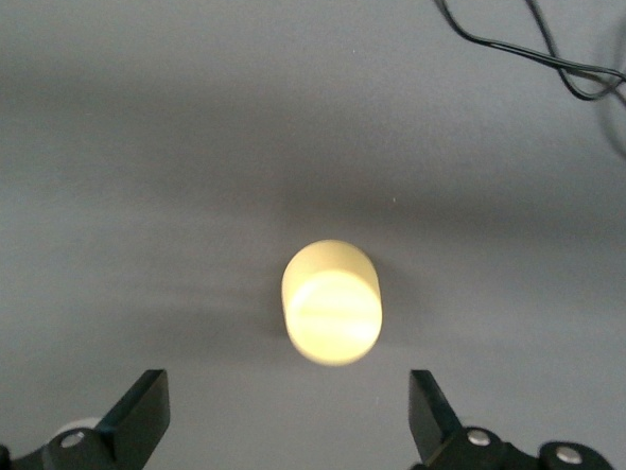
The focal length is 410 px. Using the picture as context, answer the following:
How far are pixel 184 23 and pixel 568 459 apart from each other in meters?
0.34

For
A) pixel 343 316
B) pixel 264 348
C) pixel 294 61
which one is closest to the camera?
pixel 343 316

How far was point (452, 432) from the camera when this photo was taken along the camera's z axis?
11.0 cm

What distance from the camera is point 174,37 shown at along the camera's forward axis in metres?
0.31

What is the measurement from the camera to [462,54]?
0.31 metres

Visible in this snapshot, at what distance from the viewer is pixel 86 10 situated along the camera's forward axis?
305mm

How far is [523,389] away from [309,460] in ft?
0.61

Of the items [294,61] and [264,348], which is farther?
[264,348]

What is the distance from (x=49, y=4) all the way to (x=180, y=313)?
25.4 centimetres

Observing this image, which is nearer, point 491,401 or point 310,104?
point 310,104

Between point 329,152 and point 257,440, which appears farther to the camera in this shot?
point 257,440

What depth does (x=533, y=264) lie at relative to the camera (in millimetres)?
324

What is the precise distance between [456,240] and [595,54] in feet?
0.56

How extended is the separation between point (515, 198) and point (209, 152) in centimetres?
23.9

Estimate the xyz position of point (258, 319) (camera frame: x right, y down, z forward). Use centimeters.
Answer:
(-4.4, 6.8, 32.7)

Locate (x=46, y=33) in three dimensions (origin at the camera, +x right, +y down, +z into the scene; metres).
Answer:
(-0.202, -0.153, 0.307)

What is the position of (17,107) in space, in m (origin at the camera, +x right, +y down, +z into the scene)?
(-0.228, -0.098, 0.312)

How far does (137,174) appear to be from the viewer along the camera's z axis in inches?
12.45

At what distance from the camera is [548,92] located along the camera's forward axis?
0.31m

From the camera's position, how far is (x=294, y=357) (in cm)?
33.0

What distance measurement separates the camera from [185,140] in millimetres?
314

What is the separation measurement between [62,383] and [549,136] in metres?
0.44

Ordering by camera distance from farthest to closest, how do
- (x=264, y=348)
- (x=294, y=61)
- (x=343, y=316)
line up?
(x=264, y=348), (x=294, y=61), (x=343, y=316)
